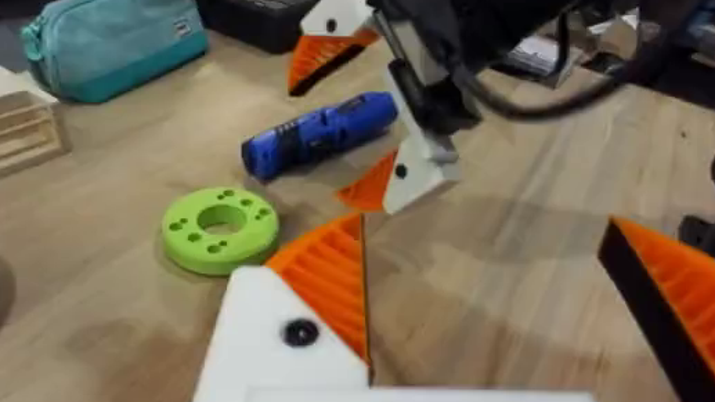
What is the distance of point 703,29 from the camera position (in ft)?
5.634

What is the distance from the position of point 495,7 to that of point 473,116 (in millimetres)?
67

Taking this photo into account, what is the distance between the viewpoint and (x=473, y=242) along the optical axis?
45.1cm

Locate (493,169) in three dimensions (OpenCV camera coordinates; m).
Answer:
(0.152, -0.035, 0.561)

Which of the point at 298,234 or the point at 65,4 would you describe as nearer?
the point at 298,234

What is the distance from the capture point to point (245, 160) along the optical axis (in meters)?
0.475

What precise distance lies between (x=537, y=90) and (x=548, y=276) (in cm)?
42.8

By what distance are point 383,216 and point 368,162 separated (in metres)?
0.090

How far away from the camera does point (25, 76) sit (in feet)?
1.748

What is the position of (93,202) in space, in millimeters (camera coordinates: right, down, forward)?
(-218, 1, 420)

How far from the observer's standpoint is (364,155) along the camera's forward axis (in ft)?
1.775

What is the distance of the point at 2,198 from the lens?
40.7 centimetres

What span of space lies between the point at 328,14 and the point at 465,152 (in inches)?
10.52

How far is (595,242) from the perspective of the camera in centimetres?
47.9

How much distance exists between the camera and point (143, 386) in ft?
0.972

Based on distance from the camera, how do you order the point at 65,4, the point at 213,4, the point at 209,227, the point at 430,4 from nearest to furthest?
the point at 430,4 < the point at 209,227 < the point at 65,4 < the point at 213,4

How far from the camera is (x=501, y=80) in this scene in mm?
776

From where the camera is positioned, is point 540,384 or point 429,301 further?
point 429,301

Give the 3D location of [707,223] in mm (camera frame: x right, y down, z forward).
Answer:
(367, 23, 520)

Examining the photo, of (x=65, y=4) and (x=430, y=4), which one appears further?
(x=65, y=4)

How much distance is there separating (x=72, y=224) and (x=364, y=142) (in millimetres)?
295

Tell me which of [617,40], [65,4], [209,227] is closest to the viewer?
[209,227]

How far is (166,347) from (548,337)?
27.0 cm
